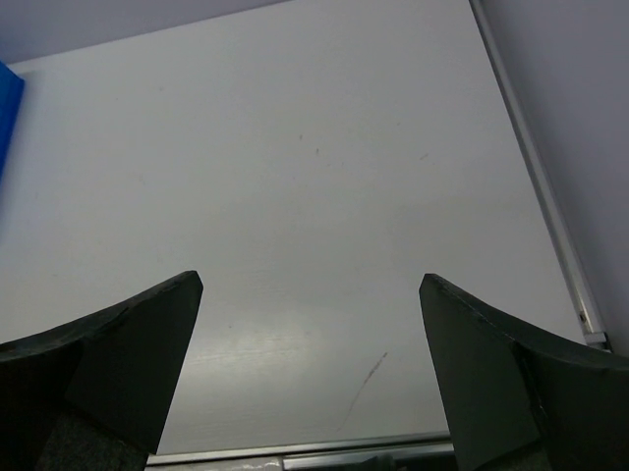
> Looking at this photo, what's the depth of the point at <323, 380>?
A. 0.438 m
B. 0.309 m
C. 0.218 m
A
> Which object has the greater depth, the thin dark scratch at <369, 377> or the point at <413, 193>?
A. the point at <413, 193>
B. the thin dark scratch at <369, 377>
A
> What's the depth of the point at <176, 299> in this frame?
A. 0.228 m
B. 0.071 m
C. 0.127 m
C
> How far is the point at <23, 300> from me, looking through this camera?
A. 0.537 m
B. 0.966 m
A
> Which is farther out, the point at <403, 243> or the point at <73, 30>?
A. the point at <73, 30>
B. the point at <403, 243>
A
